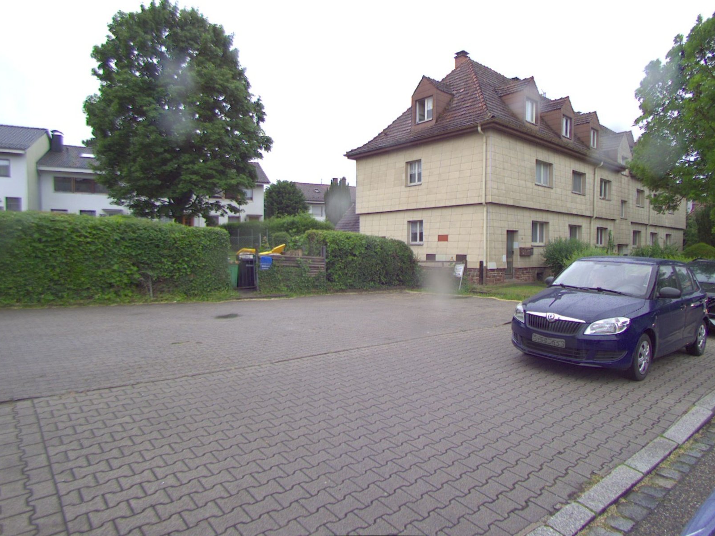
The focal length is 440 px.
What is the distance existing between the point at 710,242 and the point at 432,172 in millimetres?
22119

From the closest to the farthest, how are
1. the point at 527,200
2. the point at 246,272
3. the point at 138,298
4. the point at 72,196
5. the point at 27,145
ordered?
the point at 138,298 < the point at 246,272 < the point at 527,200 < the point at 27,145 < the point at 72,196

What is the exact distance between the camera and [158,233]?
1210cm

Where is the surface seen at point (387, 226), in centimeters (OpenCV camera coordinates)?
(150, -195, 2167)

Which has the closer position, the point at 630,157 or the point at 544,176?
the point at 630,157

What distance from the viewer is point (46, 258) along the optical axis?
34.5ft

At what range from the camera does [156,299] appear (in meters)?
11.8

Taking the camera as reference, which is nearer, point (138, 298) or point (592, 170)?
point (138, 298)

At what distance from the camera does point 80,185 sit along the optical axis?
38.9 metres

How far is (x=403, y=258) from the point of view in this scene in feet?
58.8

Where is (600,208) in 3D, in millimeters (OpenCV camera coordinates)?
(13388, -3149, 23742)

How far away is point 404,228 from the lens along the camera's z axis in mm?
20796

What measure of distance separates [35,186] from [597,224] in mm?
41096

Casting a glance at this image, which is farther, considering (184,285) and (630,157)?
(630,157)

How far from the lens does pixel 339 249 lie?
1587 centimetres

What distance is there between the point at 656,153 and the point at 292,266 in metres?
12.2

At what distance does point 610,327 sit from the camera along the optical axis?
509 cm

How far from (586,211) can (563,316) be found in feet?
65.4

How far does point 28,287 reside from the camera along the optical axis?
1028cm

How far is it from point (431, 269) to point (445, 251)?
3.63ft

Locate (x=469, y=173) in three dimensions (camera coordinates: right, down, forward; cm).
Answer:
(454, -368, 1768)

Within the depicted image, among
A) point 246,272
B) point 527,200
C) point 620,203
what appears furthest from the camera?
point 620,203

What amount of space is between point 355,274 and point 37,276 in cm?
922
